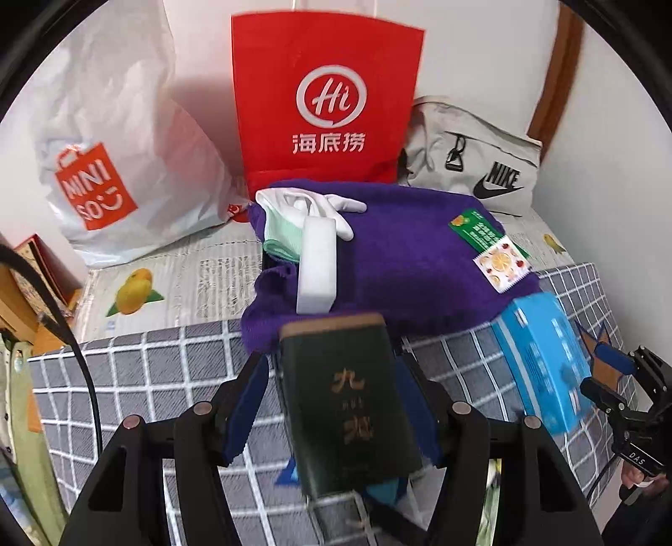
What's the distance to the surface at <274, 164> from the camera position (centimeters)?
around 30.9 cm
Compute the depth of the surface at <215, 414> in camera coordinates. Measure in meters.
around 0.071 m
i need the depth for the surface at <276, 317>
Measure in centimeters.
around 19.0 cm
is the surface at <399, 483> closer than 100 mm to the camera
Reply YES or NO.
NO
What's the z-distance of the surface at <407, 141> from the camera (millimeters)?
around 352 mm
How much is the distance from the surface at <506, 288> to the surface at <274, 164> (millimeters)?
around 349 mm
